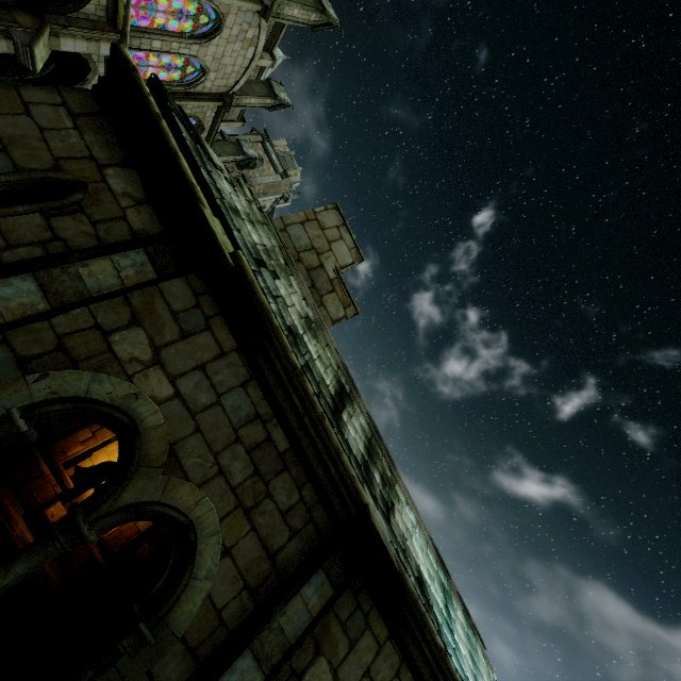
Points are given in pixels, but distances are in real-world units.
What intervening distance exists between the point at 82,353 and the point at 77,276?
70 cm

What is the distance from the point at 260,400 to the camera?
369 cm

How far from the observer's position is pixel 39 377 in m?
2.69

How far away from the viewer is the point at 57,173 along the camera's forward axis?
124 inches

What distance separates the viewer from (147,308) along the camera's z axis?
3.24 m

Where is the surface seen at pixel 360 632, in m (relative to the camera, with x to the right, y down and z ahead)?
(0.22, 3.25, 3.79)

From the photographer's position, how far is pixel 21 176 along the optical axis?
2.99 meters

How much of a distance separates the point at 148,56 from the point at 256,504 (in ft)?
106

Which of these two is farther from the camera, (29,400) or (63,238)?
(63,238)

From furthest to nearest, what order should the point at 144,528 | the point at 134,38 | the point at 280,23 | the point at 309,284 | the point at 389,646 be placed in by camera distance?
1. the point at 280,23
2. the point at 134,38
3. the point at 144,528
4. the point at 309,284
5. the point at 389,646

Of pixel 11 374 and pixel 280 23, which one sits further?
pixel 280 23

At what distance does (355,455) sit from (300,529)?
1.31 metres

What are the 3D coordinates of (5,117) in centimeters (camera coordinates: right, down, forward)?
(-297, -198, 302)

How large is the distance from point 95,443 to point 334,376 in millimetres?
11419

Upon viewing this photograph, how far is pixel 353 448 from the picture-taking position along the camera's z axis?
4742 mm

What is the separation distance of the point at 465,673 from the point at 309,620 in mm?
3428

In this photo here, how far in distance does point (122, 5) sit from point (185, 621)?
16560 mm

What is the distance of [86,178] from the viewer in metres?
3.29

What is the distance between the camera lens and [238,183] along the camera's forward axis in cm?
517

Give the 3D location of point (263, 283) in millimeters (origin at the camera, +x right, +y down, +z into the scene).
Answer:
(-964, -711, 4254)

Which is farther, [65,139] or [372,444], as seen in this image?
[372,444]

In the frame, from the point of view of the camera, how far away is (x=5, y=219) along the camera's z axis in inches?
113

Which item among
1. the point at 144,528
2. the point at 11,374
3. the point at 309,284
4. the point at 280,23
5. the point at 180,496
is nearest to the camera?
the point at 11,374
